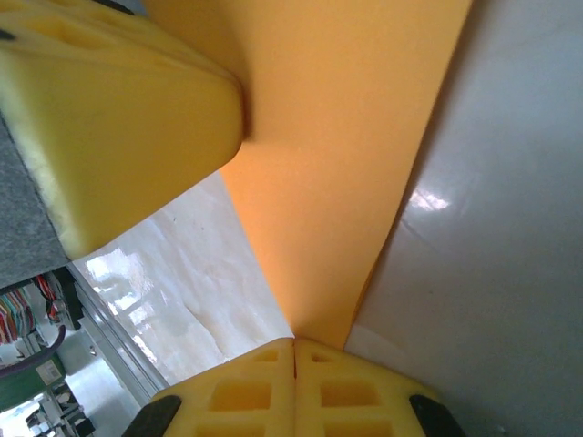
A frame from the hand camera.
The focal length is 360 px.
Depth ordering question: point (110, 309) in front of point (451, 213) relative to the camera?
no
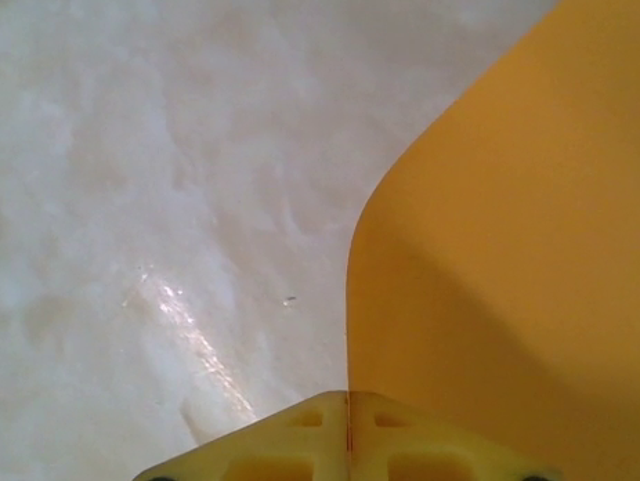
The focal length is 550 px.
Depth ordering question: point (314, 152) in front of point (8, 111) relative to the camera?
yes
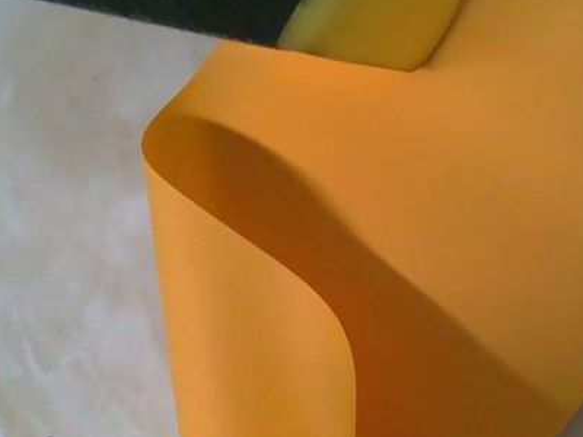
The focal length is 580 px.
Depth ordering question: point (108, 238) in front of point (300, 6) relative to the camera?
no
